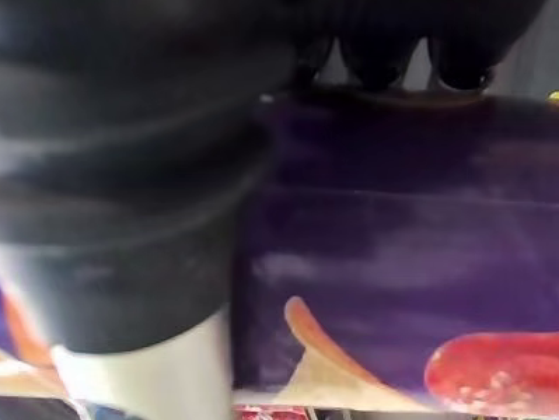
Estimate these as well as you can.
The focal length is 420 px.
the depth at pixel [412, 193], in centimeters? I'd estimate 7.6 cm.
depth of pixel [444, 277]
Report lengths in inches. It's roughly 2.9 in from the lens.
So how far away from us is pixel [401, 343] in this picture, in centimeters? About 7.7 cm.
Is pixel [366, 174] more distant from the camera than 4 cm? yes
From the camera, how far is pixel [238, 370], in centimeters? Its depth is about 8.1 cm.
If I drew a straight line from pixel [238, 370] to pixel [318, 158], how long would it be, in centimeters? roughly 4.4 cm
